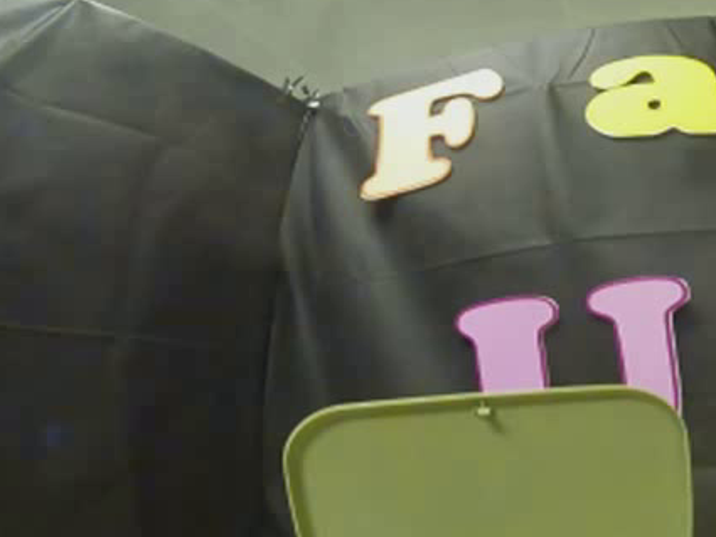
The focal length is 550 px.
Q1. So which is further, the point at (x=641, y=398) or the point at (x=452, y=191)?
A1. For the point at (x=641, y=398) versus the point at (x=452, y=191), the deeper object is the point at (x=452, y=191).

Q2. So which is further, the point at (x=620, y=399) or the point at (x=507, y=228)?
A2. For the point at (x=620, y=399) versus the point at (x=507, y=228), the deeper object is the point at (x=507, y=228).

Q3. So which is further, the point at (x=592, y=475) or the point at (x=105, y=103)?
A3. For the point at (x=592, y=475) versus the point at (x=105, y=103), the deeper object is the point at (x=105, y=103).

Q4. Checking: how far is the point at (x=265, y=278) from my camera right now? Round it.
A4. The distance from the camera to the point at (x=265, y=278) is 0.93 metres.

